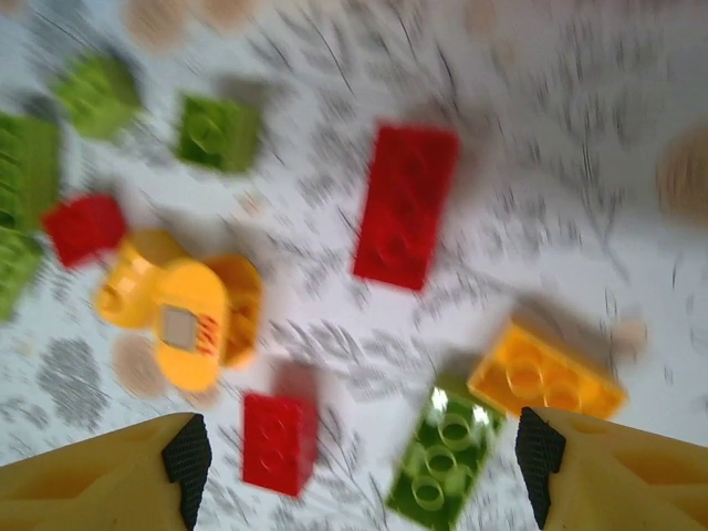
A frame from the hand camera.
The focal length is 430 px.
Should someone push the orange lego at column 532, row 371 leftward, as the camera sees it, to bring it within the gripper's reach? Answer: yes
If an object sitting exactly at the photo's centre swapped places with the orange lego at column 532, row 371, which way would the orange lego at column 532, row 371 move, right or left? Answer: left
